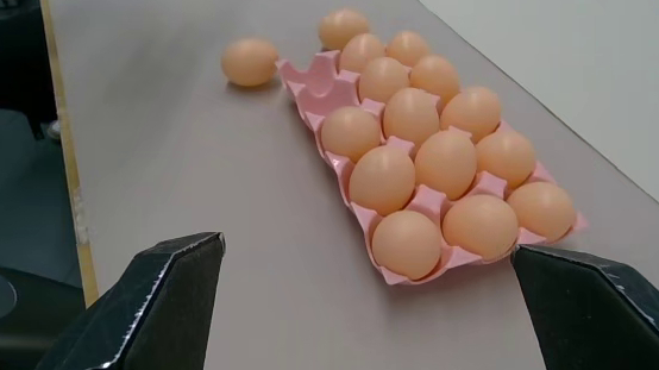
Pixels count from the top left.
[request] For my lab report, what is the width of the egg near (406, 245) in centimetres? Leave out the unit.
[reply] 3.9
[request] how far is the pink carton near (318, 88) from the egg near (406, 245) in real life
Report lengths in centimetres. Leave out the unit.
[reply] 19.7
